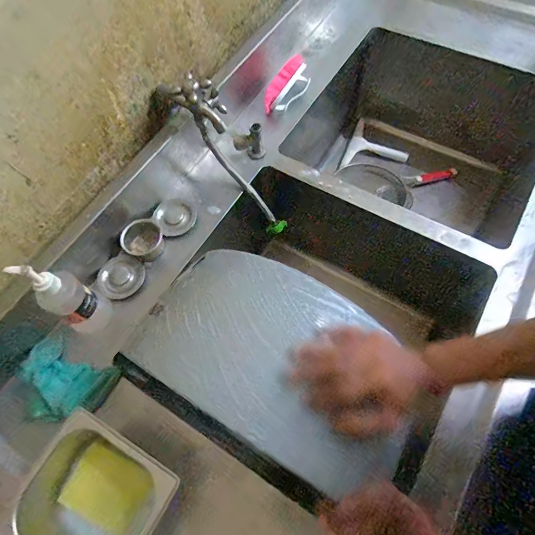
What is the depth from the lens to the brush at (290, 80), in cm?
82.3
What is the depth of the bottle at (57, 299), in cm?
55.9
